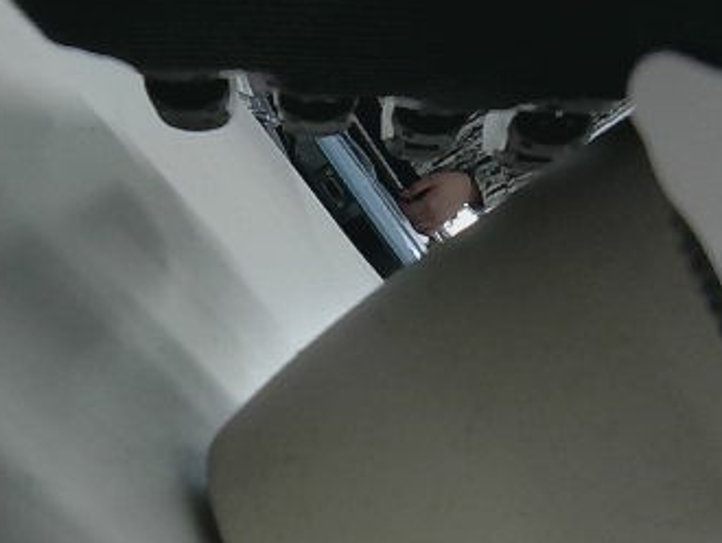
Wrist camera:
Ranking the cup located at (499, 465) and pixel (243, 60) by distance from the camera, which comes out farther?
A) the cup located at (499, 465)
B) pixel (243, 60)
A
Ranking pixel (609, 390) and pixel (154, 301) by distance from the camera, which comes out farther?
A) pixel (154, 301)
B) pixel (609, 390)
A
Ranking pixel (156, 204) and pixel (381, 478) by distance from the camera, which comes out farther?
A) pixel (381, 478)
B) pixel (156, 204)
B
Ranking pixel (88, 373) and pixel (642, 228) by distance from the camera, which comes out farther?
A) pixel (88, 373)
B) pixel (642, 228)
A
